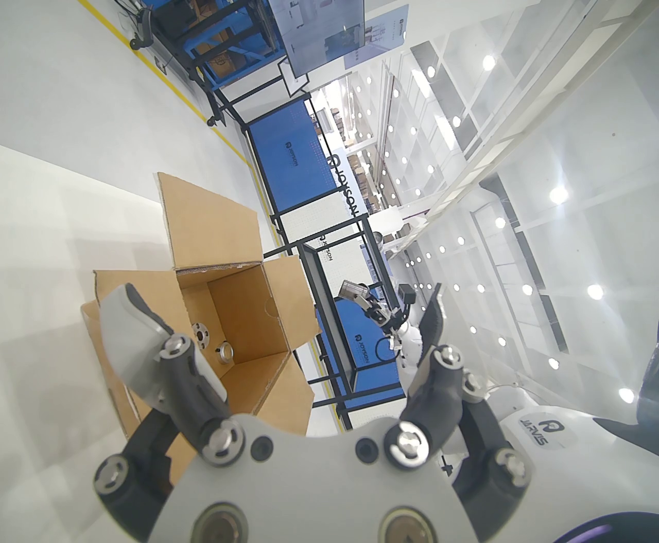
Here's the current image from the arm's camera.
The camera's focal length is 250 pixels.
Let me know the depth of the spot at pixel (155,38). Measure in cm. Close to 189.0 centimetres.
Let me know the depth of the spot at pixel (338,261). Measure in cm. Close to 336.8 centimetres.
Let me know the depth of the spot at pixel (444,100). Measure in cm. Close to 423.7 centimetres.
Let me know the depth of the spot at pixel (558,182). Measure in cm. Close to 357.3 centimetres.
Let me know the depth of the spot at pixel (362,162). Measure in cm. Close to 573.8 centimetres.
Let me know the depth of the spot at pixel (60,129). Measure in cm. Close to 96.4 centimetres.
